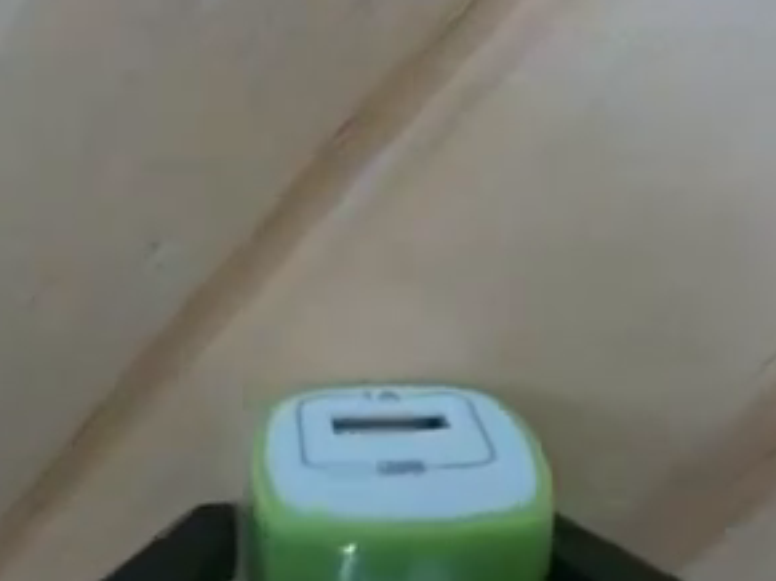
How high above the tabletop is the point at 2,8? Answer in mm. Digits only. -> 0
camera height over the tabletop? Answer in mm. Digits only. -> 91
